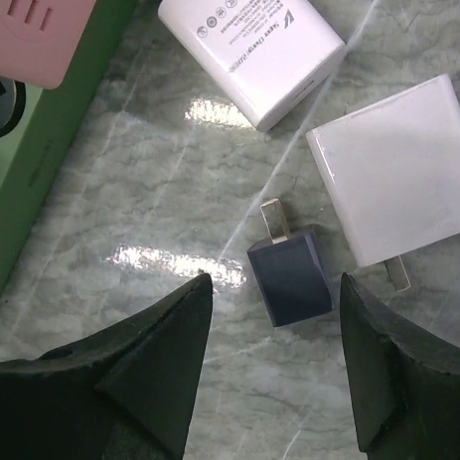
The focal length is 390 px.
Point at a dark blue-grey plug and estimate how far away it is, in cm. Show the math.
Pixel: (285, 260)
Opposite edges: (269, 201), (303, 319)
Apparent size = √((303 - 269)² + (319 - 201)²) = 123 px
Real size ≈ 5.1 cm
Distance from the camera = focal length · real size / apparent size = 390 · 5.1 / 123 = 16.2 cm
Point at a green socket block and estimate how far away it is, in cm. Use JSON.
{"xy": [18, 163], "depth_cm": 16.1}
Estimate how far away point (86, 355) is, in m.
0.07
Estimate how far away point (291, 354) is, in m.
0.19
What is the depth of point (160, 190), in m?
0.18
